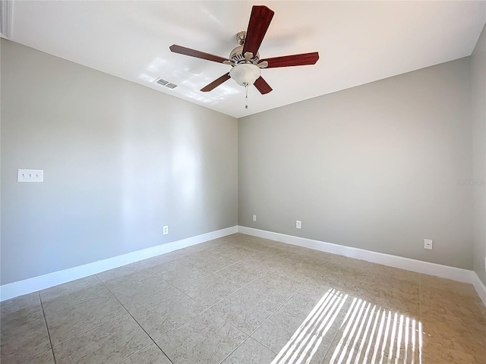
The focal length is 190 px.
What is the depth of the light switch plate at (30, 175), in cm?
198.2
